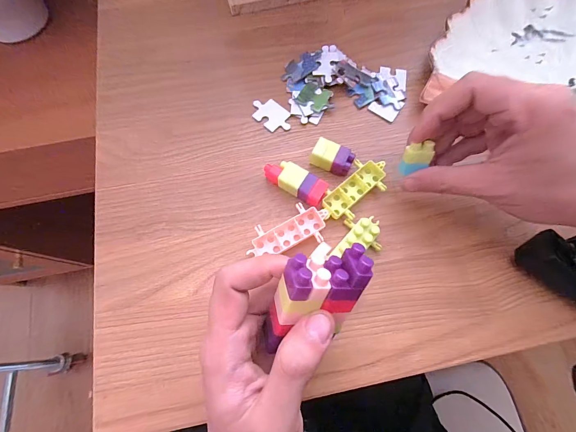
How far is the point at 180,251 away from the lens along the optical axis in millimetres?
238

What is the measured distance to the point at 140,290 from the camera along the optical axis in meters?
0.227

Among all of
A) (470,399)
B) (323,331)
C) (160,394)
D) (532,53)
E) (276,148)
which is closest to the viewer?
(323,331)

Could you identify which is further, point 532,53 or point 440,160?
point 532,53

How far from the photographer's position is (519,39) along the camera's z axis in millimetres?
303

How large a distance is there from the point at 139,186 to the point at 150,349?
137 mm

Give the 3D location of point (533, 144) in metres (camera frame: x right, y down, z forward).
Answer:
(0.147, -0.043, 0.170)

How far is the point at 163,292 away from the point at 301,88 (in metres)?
0.228

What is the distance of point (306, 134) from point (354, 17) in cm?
16.4

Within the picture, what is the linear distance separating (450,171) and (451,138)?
34 millimetres

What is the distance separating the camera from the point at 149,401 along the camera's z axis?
20.6 cm

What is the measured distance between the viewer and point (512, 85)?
0.165 m

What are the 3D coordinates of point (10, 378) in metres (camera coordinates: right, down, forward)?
(-0.723, 0.424, 0.738)

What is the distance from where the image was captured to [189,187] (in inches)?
10.12

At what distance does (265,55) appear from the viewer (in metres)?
0.302

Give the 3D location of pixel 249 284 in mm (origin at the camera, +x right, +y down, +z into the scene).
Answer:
(-20, 36, 148)

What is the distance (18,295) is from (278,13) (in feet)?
4.084

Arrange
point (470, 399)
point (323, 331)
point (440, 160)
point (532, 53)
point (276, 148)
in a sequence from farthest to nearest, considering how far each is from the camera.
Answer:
point (470, 399) > point (532, 53) > point (276, 148) > point (440, 160) > point (323, 331)

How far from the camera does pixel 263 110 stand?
279mm

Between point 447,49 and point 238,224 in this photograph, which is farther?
point 447,49

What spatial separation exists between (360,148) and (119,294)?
24.7 centimetres

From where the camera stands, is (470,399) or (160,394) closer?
(160,394)

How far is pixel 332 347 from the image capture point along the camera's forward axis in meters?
0.219
